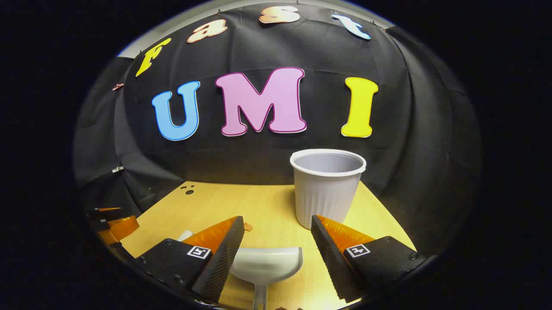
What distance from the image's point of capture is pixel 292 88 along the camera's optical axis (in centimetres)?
46.0

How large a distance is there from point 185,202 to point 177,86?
0.662 metres

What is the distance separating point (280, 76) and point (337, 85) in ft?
0.755

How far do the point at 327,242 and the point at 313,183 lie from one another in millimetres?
228

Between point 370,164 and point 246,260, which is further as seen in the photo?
point 370,164

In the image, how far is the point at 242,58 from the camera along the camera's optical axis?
409 mm

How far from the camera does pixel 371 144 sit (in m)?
0.514

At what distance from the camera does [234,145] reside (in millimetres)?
589

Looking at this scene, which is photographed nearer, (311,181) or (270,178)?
(311,181)

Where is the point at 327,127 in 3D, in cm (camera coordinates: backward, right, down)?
(-51.6, 20.6, -14.3)

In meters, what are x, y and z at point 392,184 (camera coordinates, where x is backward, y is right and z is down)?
(-0.518, 0.603, 0.154)

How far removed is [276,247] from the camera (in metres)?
0.322

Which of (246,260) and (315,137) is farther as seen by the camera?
(315,137)

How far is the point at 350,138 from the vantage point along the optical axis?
1.713 feet

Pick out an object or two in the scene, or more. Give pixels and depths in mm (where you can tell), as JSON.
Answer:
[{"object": "ribbed white garbage bin", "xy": [327, 185], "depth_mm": 292}, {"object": "white dustpan", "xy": [267, 263]}]

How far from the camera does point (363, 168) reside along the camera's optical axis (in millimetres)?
282

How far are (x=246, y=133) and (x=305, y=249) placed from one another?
527 millimetres

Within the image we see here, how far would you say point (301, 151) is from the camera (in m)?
0.464
